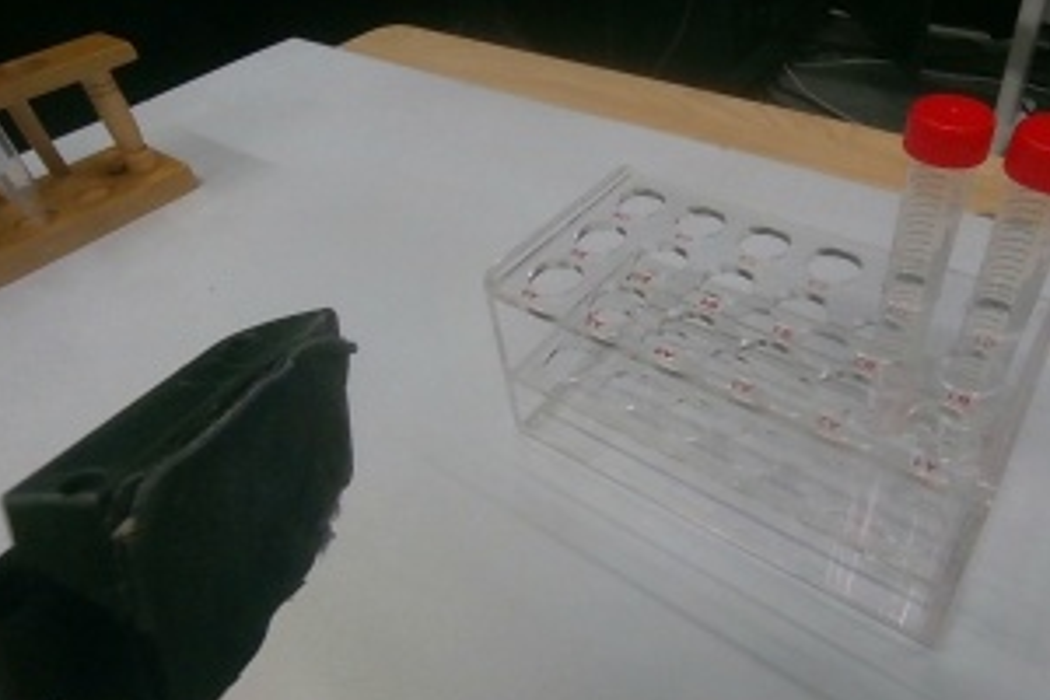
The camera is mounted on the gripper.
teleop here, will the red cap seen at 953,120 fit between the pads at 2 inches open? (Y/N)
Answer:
Y.
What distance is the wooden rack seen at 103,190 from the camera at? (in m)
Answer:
0.42
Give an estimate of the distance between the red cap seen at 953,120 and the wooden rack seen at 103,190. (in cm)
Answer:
44
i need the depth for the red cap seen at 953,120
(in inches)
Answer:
7
